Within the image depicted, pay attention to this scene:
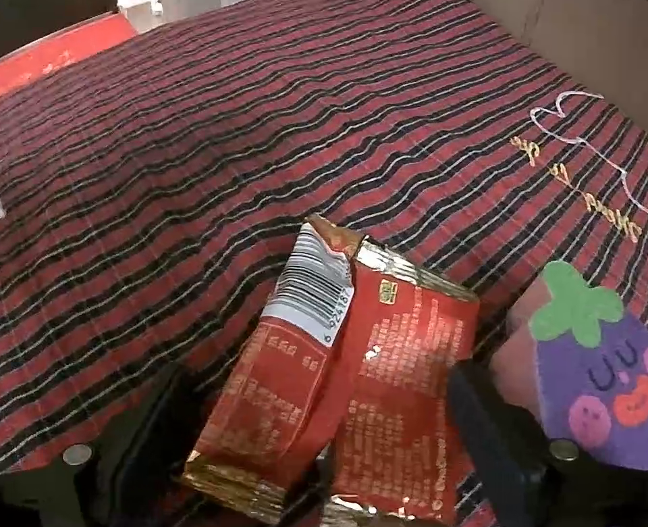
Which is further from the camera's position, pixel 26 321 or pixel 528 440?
pixel 26 321

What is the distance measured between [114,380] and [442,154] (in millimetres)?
166

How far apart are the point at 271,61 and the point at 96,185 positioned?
13.3cm

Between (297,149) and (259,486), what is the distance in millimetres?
140

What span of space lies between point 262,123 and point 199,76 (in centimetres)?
7.0

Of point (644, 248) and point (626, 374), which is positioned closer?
point (626, 374)

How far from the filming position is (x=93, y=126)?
196mm

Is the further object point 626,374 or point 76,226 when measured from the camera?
point 76,226

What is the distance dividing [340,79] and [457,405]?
19.1 cm

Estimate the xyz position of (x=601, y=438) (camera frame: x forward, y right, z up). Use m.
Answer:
(0.079, 0.068, -0.043)

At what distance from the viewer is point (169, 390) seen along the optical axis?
0.09 meters

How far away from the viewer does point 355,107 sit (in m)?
0.21

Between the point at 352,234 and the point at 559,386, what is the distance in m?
0.08

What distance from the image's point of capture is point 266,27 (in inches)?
10.38

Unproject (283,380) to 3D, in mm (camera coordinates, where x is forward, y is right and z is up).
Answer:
(105, -11, -31)

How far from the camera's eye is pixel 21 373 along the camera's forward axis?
114 millimetres

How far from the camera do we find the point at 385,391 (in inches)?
4.33

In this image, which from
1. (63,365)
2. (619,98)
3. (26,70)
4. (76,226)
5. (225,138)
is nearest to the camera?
(63,365)

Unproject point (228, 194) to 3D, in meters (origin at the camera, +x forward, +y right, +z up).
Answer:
(0.164, -0.039, 0.028)

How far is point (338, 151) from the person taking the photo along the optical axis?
183mm

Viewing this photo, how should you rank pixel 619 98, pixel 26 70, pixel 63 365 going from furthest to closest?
pixel 26 70 > pixel 619 98 > pixel 63 365

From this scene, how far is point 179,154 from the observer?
180 mm

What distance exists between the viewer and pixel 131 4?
156.2 cm
